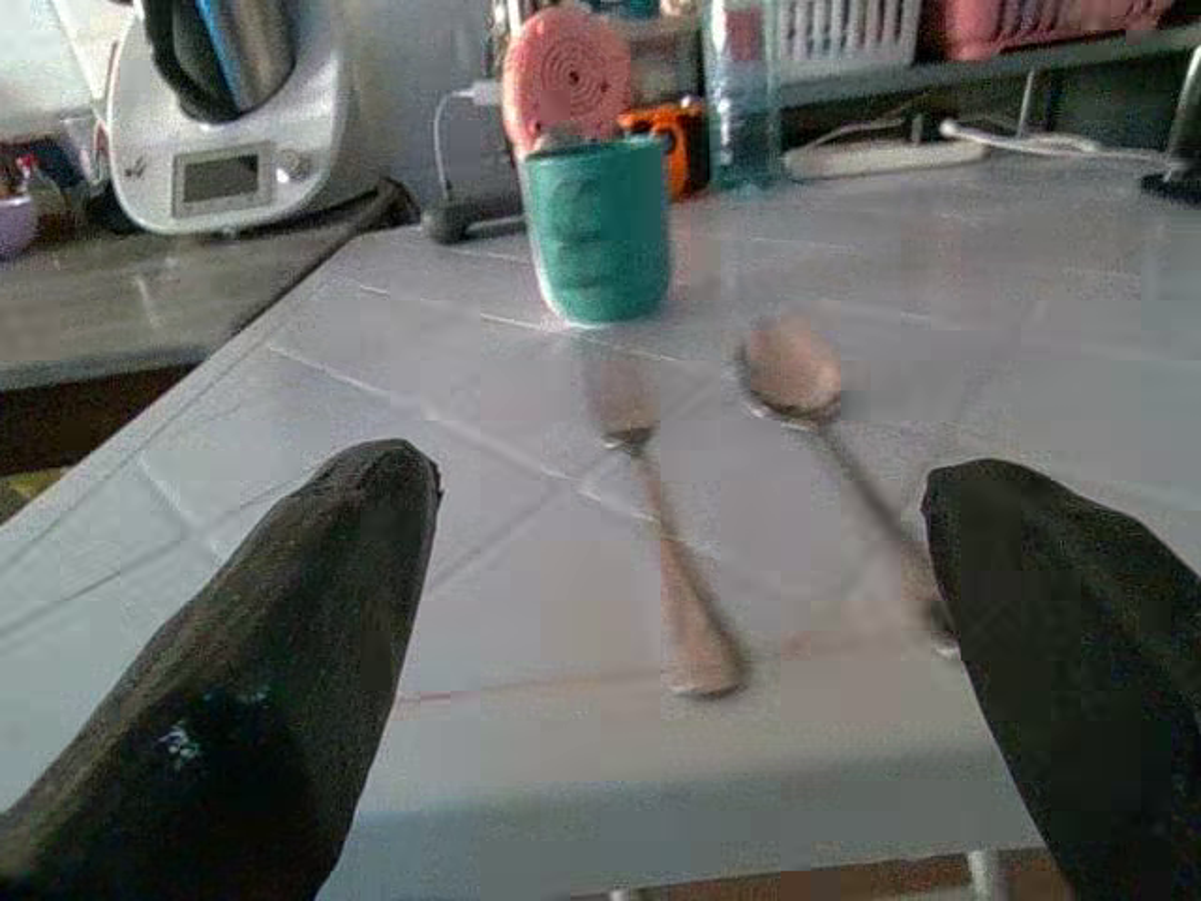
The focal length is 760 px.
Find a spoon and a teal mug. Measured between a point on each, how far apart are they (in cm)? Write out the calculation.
Spoon: at (790, 374), depth ≈ 30.6 cm
Teal mug: at (593, 196), depth ≈ 37.7 cm
Offset in the image plane ≈ 12.3 cm
Depth offset = 37.7 − 30.6 = 7.1 cm
Total distance = √(offset in the image plane² + depth offset²) = √(12.3² + 7.1²) = 14.2 cm
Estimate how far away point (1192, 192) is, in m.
0.509
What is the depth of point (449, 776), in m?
0.168
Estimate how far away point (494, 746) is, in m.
0.174
